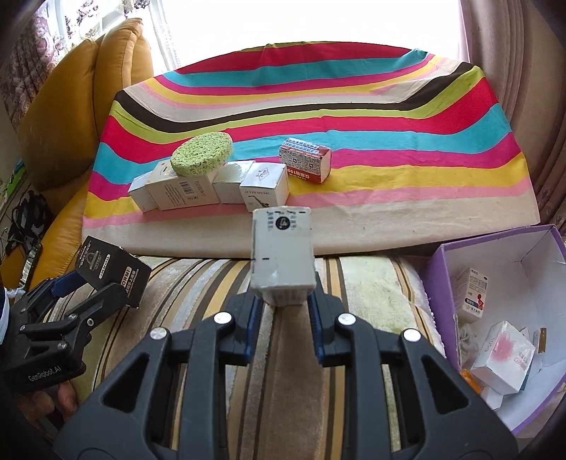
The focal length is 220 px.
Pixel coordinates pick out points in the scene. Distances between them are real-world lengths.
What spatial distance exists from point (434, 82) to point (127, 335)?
647 millimetres

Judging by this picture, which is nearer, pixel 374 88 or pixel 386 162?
pixel 386 162

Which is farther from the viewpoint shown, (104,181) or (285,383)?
(104,181)

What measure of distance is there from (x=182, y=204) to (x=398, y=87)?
0.55 m

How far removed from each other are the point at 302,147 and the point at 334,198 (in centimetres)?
6.9

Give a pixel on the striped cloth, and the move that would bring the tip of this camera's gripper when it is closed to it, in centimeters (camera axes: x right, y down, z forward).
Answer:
(389,197), offset (11.7, -6.2, 10.1)

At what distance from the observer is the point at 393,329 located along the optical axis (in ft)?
0.37

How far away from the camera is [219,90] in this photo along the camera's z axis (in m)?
0.54

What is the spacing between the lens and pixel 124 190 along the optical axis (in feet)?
1.08

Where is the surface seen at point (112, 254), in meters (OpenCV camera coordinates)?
(-0.118, 0.023, 0.112)

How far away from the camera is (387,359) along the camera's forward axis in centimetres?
6.2

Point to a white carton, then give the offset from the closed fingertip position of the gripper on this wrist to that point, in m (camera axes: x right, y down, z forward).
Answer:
[282,255], offset (-0.003, -0.024, -0.051)

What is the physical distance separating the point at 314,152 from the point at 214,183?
11.8 centimetres

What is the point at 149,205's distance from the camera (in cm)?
26.8

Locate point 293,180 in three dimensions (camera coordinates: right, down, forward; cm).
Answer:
(0.9, -4.9, 26.8)

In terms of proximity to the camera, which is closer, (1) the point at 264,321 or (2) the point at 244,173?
(1) the point at 264,321

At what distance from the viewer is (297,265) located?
77 millimetres

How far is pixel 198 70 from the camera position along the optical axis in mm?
532

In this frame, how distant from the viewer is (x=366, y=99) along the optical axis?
0.44 meters
